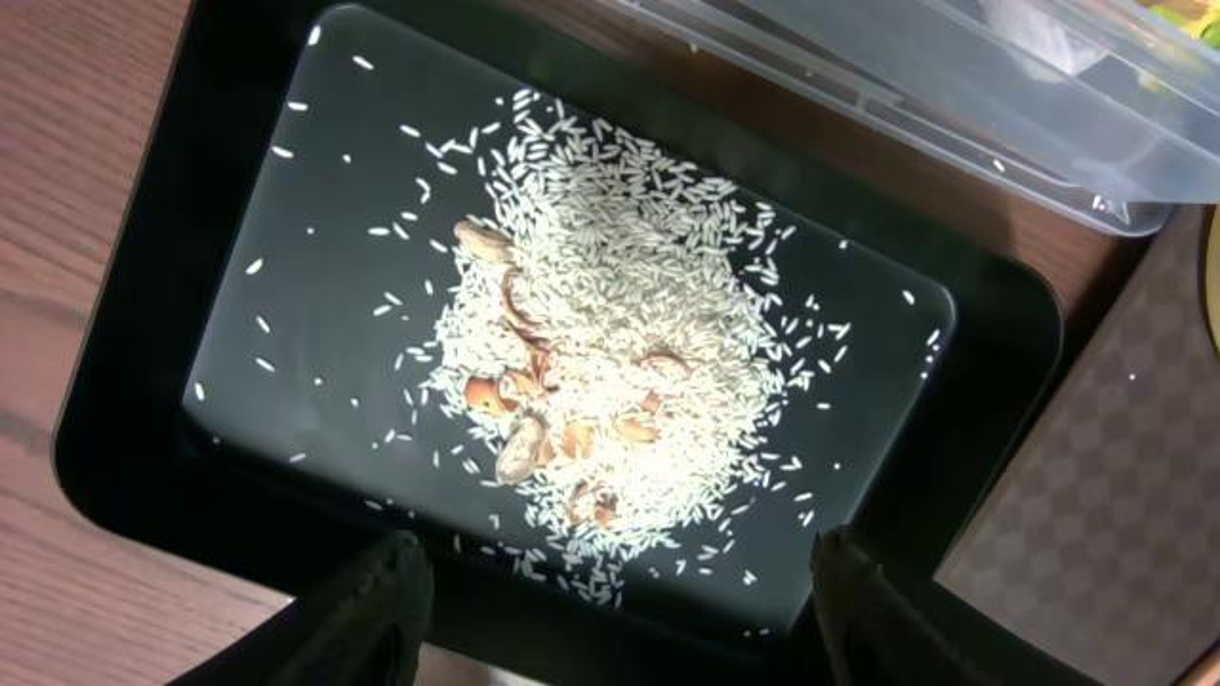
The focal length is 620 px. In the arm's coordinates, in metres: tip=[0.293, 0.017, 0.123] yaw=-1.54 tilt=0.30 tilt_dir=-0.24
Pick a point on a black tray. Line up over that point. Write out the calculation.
Black tray: pixel (145, 479)
Going straight down, the gripper lands at: (582, 380)
Gap right in the picture ≈ -0.145 m
Gap up in the picture ≈ -0.031 m
Picture right, in the arm's axes = (cos(yaw), sin(yaw)) = (cos(-1.54), sin(-1.54)) = (0.031, -1.000)
Picture up, in the arm's axes = (-sin(yaw), cos(yaw)) = (1.000, 0.031)
Move = gap right × picture right + gap up × picture up = -0.145 × (0.031, -1.000) + (-0.031) × (1.000, 0.031) = (-0.035, 0.144) m
New position = tip + move = (0.293, 0.017) + (-0.035, 0.144) = (0.258, 0.161) m
Length of the move = √((-0.035)² + 0.144²) = 0.148 m
Lined up to begin with (within 0.02 m)? 0.148 ≥ 0.02, so no
